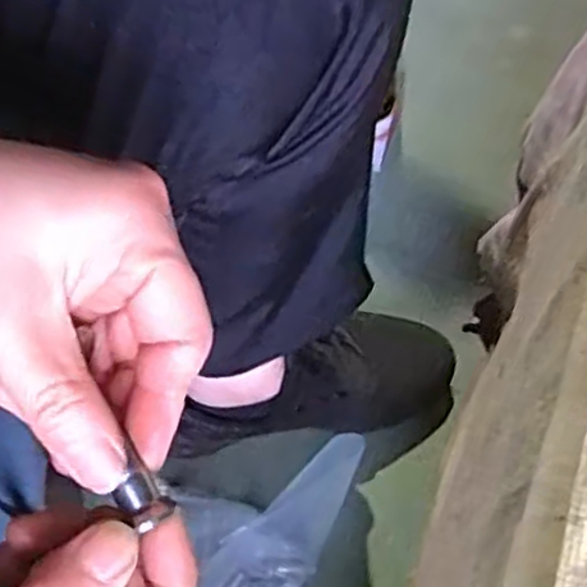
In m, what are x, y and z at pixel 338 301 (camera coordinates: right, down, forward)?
(0.027, 0.006, 0.542)

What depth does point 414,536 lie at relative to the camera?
2.097 feet

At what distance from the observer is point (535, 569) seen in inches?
14.26

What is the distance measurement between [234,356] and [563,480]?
226mm

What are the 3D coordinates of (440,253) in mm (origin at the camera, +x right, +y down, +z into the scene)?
(122, -31, 737)

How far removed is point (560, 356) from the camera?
42.1 centimetres

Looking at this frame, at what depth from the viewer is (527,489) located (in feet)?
1.285

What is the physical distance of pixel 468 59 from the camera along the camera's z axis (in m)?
0.868

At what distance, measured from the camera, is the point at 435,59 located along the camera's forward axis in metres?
0.876

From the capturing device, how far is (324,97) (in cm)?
36.4

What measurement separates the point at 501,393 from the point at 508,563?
0.141 meters

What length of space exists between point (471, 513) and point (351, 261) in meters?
0.162

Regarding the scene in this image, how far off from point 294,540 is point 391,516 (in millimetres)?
112

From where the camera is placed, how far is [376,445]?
26.54 inches

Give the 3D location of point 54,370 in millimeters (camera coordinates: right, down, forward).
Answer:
(-61, 20, 214)

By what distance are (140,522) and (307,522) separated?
1.131 feet

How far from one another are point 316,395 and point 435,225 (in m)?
0.205

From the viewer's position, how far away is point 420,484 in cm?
66.1
